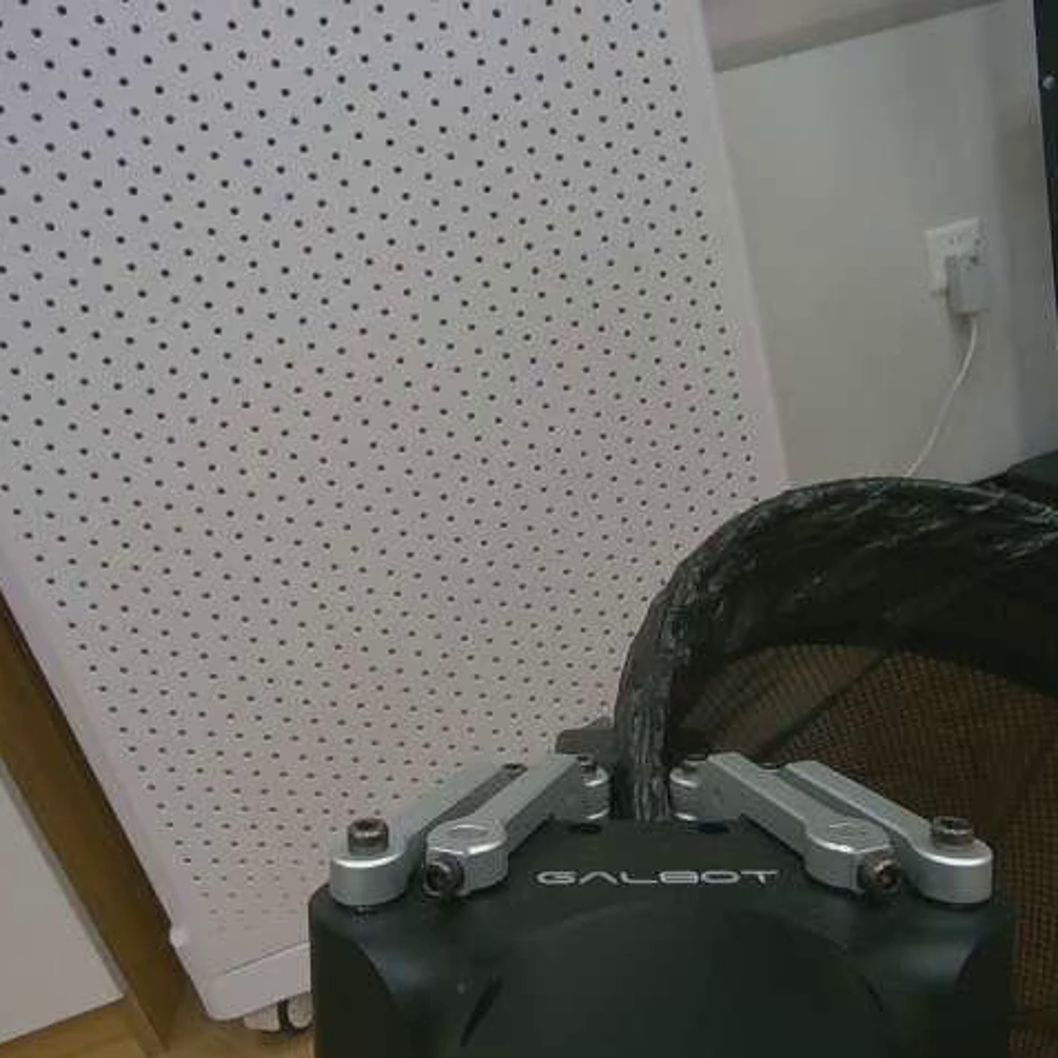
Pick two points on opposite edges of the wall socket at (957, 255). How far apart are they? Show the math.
True size: about 8.0 cm
Edges: (927, 258), (982, 253)
Size in the image = sqrt((982 - 927)^2 + (258 - 253)^2) = 55 px
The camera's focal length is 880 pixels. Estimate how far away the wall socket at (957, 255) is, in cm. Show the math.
Depth = focal length * true size / size in the image = 880 * 8.0 / 55 = 128.0 cm
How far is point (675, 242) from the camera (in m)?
0.596
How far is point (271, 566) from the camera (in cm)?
58.7
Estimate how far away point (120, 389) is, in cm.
53.7
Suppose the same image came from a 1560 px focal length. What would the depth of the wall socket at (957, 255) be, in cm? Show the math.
Depth = focal length * true size / size in the image = 1560 * 8.0 / 55 = 226.9 cm
